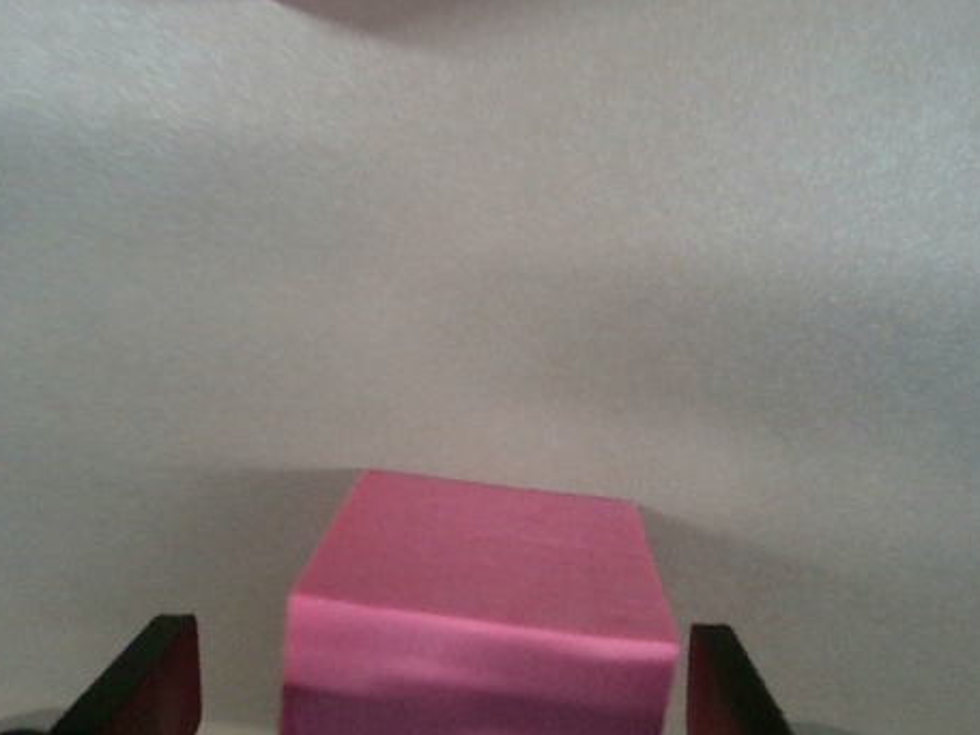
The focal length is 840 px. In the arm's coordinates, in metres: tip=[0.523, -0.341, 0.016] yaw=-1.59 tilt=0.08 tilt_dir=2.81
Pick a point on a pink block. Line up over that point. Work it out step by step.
Pink block: pixel (482, 637)
Going straight down, the gripper lands at: (444, 665)
Offset right in the picture ≈ 0.010 m
Offset up in the picture ≈ 0.027 m
Picture right, in the arm's axes = (cos(yaw), sin(yaw)) = (cos(-1.59), sin(-1.59)) = (-0.019, -1.000)
Picture up, in the arm's axes = (-sin(yaw), cos(yaw)) = (1.000, -0.019)
Move = offset right · picture right + offset up · picture up = 0.010 · (-0.019, -1.000) + 0.027 · (1.000, -0.019) = (0.027, -0.011) m
Target = tip + move = (0.523, -0.341) + (0.027, -0.011) = (0.550, -0.352) m
Distance to move = √(0.027² + (-0.011)²) = 0.029 m
Already lined up (within 0.02 m)? 0.029 ≥ 0.02, so no
